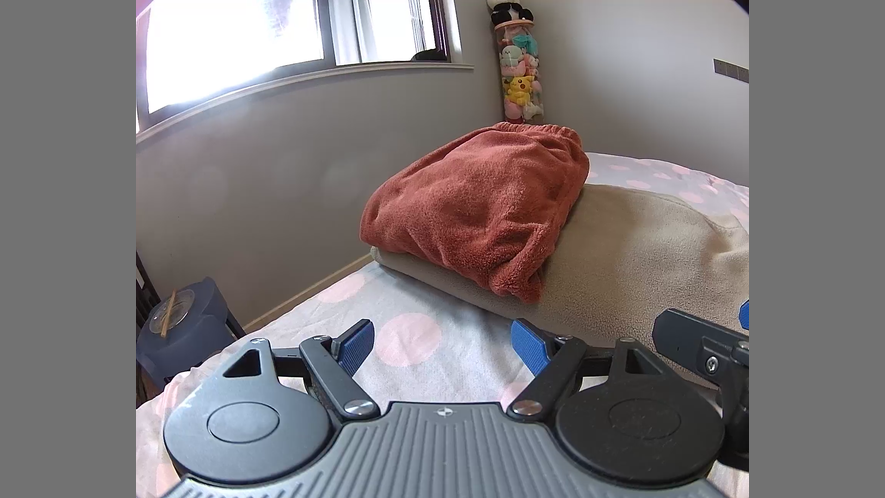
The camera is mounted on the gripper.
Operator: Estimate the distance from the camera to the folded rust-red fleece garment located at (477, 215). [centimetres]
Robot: Looks like 30.3 cm.
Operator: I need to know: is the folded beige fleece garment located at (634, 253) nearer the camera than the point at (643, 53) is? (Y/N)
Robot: Y.
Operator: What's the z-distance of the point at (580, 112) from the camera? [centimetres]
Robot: Estimated at 149.1 cm.
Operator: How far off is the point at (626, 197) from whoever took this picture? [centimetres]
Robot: Maybe 32.4 cm.
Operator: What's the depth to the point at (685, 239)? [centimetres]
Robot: It's 21.6 cm away.
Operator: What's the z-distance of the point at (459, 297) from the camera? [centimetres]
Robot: The point at (459, 297) sits about 30.2 cm away.
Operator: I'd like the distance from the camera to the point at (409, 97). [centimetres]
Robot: About 122.1 cm.
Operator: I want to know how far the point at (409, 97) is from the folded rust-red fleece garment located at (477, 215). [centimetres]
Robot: Roughly 118.8 cm.
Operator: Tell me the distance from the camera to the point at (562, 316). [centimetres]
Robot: 24.2 cm or so.
